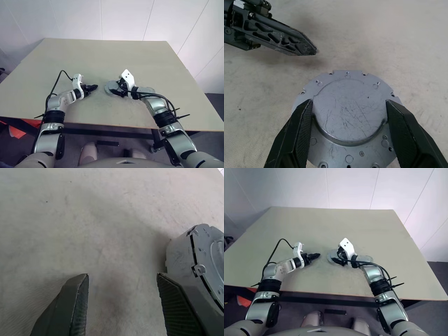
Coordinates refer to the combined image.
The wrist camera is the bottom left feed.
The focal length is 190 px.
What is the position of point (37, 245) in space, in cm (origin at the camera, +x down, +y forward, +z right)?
(-0.4, 10.4, -4.1)

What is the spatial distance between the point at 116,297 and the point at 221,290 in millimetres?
66

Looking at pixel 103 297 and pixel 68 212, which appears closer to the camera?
pixel 103 297

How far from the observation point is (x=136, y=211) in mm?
177

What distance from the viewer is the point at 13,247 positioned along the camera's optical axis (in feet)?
0.315

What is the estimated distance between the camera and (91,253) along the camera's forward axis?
0.397 feet

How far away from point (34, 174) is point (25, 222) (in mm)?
42

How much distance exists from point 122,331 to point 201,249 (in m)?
0.077

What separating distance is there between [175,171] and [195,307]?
27.7 cm

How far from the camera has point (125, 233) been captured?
150 millimetres

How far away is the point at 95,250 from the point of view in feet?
0.407

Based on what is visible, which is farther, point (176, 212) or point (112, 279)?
point (176, 212)

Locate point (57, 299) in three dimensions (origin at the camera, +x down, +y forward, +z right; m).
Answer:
(0.019, 0.074, -0.022)

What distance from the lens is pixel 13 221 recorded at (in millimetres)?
104

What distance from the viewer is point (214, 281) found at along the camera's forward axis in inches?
4.71

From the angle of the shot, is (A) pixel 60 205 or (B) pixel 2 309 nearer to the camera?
(B) pixel 2 309

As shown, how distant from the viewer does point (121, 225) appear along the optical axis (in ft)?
0.505
